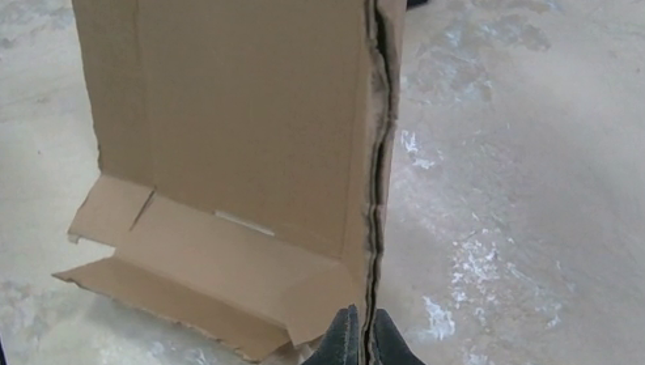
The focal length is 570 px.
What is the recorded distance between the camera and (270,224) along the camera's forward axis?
451 mm

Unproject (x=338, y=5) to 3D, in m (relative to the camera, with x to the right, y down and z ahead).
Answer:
(0.010, -0.106, 0.347)

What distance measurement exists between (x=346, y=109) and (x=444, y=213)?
123mm

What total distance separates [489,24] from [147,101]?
0.32m

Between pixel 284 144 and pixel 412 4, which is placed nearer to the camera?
pixel 284 144

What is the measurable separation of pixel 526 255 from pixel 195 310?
9.53 inches

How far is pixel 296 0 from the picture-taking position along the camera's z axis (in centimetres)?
35.3

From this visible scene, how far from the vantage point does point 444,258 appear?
0.41 metres

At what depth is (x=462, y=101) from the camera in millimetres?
495

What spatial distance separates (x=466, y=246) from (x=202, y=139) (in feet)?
0.70

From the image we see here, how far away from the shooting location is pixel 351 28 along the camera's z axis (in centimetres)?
34.9

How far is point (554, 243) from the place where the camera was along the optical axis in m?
0.40

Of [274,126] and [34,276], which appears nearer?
[274,126]

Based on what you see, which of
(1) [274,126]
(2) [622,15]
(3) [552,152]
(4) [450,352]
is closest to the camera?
(4) [450,352]

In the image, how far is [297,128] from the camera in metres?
0.39

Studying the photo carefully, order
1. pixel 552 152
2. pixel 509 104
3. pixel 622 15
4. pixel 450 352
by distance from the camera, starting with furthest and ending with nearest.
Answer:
pixel 622 15
pixel 509 104
pixel 552 152
pixel 450 352

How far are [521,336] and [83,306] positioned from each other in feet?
1.08

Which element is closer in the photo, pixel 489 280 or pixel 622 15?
pixel 489 280

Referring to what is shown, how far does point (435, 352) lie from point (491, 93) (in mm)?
239

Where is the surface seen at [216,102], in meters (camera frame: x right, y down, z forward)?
(-0.074, -0.056, 0.414)

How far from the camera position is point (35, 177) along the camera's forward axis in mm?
541

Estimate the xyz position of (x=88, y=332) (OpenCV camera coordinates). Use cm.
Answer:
(-17.5, 11.4, 43.8)

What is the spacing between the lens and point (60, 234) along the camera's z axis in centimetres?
49.7
